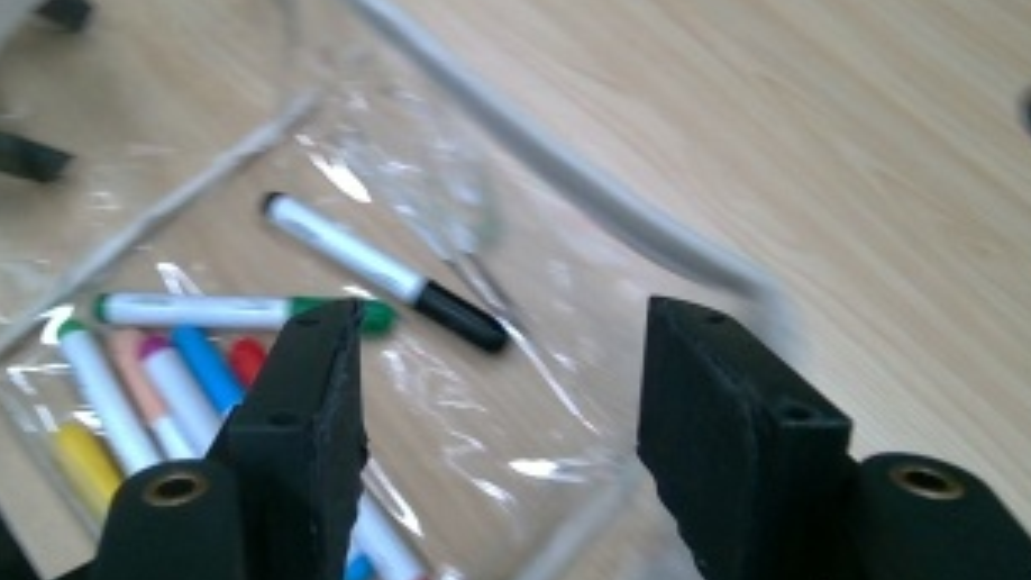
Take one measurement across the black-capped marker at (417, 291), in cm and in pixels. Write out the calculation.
True span: about 13.2 cm
Endpoints: (264, 200), (505, 343)
Span in the image = sqrt((505 - 264)^2 + (343 - 200)^2) = 280 px
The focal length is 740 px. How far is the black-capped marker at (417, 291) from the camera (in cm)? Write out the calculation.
Distance from the camera = focal length * true span / span in the image = 740 * 13.2 / 280 = 34.9 cm
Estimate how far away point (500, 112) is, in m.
0.379
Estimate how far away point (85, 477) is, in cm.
30.3
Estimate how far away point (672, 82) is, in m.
0.386
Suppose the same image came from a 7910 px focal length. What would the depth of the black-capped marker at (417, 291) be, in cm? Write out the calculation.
Distance from the camera = focal length * true span / span in the image = 7910 * 13.2 / 280 = 372.9 cm
